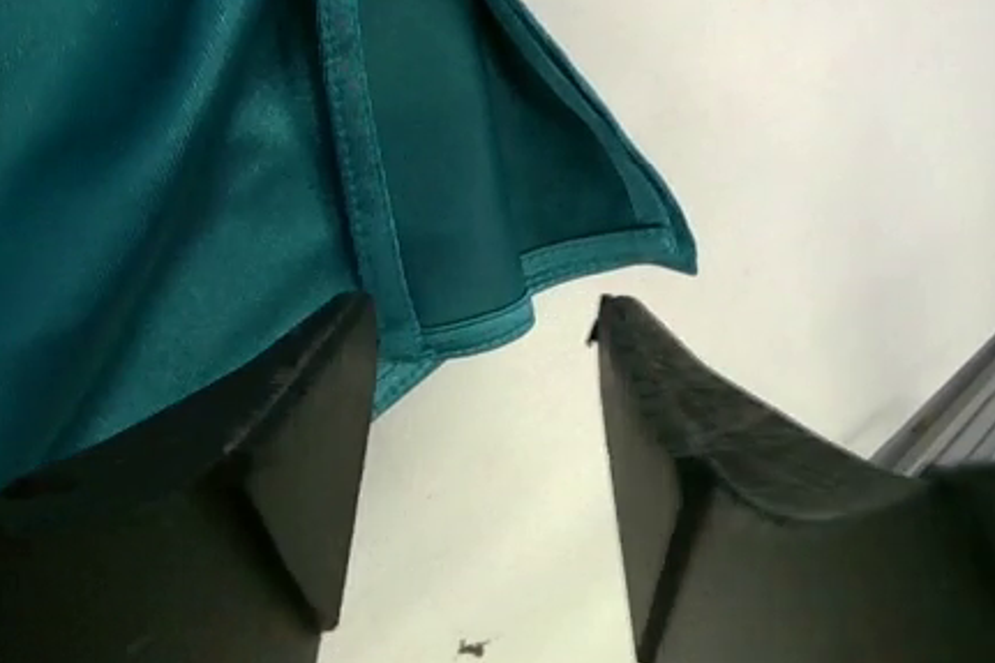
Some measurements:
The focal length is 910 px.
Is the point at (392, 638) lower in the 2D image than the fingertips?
Yes.
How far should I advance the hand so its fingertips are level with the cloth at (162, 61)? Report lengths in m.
0.039 m from the fingertips.
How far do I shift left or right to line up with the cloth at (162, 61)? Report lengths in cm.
Maybe 5.7 cm left.
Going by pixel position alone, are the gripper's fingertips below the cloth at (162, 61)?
Yes.
